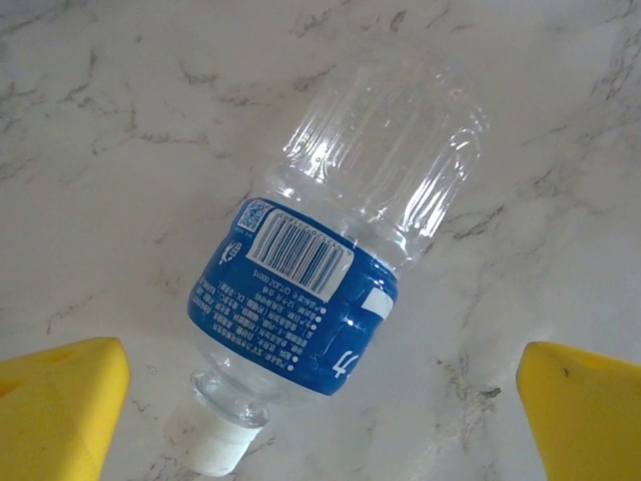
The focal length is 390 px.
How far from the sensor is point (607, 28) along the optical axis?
20.3cm

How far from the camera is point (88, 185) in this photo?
0.578 feet

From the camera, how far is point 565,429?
0.259 ft

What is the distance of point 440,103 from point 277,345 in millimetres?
143

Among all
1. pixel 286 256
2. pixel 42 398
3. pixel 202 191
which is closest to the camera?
pixel 42 398

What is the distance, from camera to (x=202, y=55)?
18.7 centimetres

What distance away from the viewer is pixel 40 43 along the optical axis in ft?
0.600

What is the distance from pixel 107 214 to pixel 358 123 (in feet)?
0.403

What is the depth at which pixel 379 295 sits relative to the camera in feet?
0.412

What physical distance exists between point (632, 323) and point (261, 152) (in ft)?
0.633

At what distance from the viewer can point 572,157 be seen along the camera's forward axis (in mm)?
193

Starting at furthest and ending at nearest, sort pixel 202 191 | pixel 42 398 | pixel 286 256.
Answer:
pixel 202 191
pixel 286 256
pixel 42 398

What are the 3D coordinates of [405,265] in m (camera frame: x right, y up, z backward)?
(0.040, -0.012, -0.181)

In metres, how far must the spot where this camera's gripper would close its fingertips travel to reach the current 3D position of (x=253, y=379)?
0.037

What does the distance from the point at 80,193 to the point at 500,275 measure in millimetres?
196

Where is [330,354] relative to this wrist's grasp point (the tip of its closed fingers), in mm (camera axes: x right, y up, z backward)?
(2, -6, -25)

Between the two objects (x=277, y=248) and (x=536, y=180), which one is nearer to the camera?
(x=277, y=248)

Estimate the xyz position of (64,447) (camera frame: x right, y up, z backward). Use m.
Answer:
(-0.048, -0.040, -0.074)

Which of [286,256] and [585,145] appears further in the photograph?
[585,145]

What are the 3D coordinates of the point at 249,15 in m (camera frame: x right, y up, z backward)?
(-0.034, 0.110, -0.191)

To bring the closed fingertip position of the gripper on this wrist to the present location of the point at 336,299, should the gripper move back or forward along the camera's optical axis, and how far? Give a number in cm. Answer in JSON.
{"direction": "forward", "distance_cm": 2.3}

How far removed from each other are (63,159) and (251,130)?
0.283ft

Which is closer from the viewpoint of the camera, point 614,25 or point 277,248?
point 277,248

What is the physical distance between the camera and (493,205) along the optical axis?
187mm

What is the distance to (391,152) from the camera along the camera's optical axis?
0.187 metres

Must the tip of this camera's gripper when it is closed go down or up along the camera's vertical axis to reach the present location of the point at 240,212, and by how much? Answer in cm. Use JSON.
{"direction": "up", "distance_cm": 3.9}

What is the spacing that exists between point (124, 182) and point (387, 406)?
0.155 metres
